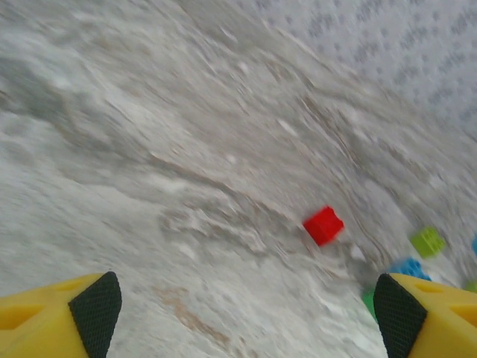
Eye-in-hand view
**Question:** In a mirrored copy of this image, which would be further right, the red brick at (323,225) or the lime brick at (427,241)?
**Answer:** the red brick

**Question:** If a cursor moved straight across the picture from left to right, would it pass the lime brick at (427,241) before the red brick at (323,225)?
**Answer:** no

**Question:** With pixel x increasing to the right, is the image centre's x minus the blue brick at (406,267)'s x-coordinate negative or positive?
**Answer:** negative

